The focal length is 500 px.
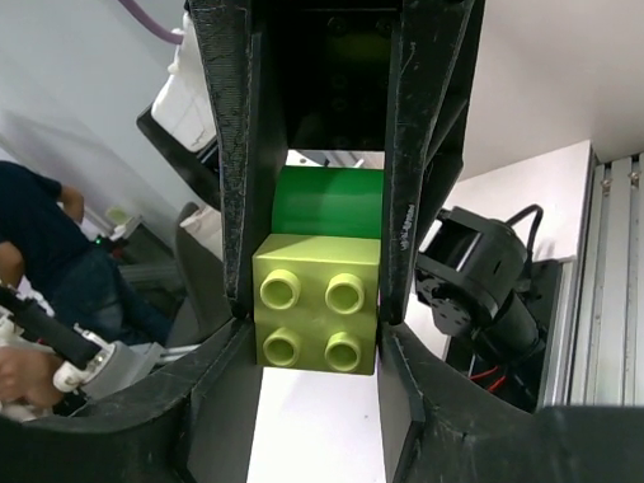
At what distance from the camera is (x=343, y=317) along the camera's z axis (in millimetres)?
126

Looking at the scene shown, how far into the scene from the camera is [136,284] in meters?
2.846

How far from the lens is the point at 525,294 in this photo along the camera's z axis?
0.495 m

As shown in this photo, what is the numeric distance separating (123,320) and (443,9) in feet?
8.073

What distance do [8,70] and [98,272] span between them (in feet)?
3.608

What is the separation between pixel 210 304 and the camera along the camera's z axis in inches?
76.27

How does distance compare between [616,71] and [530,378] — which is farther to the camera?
[616,71]

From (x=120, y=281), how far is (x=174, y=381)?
243.8cm

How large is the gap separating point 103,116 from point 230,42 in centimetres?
270.5

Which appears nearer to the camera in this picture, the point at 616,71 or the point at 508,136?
the point at 616,71

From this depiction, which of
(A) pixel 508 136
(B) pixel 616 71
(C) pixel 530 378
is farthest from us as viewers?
(A) pixel 508 136

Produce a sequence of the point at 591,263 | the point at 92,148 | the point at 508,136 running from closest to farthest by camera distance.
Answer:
the point at 591,263 < the point at 508,136 < the point at 92,148

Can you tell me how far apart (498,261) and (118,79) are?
2596 millimetres

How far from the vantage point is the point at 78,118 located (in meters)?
2.498

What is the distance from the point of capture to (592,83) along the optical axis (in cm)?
55.1

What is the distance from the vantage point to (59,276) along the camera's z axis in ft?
6.848

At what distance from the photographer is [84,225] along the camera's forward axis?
2.672 m

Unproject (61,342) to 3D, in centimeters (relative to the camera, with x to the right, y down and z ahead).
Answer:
(-47.1, 18.3, 90.9)

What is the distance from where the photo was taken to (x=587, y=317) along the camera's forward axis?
1.468 ft

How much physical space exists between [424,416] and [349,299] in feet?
0.155

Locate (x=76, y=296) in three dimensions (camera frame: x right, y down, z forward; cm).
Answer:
(-104.1, 23.5, 213.7)

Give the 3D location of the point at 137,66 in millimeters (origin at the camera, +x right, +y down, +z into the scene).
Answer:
(-937, -890, 2582)

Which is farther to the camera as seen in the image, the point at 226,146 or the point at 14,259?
the point at 14,259
